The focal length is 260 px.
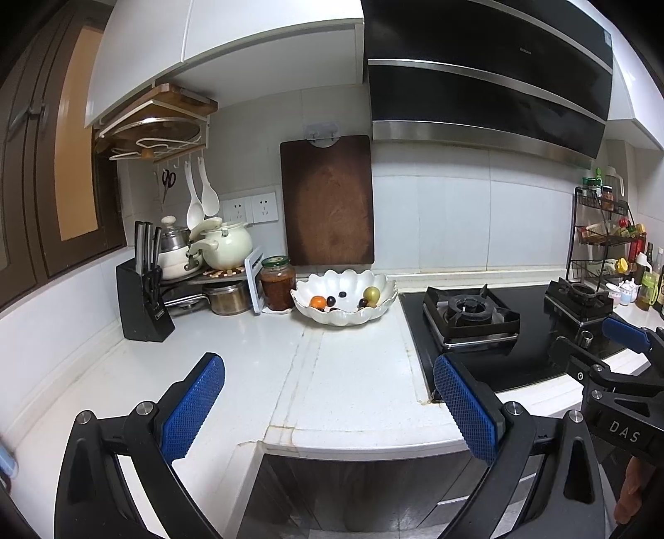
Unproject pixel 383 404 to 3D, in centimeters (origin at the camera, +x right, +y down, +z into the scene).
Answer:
(9.0, 20.1, 37.6)

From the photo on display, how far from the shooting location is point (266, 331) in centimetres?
62.4

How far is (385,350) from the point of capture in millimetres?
515

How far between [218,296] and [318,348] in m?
0.350

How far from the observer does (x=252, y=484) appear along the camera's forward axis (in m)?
0.263

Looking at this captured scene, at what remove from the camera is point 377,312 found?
0.589 metres

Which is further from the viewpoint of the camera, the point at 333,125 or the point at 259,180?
the point at 259,180

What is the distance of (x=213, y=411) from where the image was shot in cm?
37.2

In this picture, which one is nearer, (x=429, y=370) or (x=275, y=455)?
(x=275, y=455)

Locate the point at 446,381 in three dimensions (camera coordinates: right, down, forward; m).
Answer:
(0.050, 0.043, 0.094)

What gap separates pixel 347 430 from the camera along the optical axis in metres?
0.334

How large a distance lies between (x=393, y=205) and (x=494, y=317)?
1.418ft

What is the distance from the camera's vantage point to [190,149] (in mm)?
624

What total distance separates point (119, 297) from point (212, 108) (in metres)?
0.585

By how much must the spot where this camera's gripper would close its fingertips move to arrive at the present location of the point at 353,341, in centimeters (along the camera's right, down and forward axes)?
(5.6, 10.0, 42.9)

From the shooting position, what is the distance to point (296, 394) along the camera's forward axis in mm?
416

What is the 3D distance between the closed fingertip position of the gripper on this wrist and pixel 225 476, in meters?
0.299

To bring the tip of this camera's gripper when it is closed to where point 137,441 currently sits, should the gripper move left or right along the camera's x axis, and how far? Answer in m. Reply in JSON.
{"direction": "left", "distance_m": 0.057}

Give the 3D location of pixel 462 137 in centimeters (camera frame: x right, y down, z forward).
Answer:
(36.3, -39.2, 54.3)

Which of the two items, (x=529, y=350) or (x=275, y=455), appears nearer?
(x=275, y=455)

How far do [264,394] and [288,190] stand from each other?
22.27 inches

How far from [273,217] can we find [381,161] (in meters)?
0.374

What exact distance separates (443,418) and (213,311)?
0.681m

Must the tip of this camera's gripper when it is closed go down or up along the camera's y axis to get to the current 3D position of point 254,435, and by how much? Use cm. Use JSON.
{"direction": "down", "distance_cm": 20.2}

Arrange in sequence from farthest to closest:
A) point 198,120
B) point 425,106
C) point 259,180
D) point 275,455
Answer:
1. point 259,180
2. point 198,120
3. point 425,106
4. point 275,455

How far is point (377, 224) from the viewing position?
760 millimetres

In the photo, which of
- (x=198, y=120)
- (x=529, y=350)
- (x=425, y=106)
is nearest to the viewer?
(x=529, y=350)
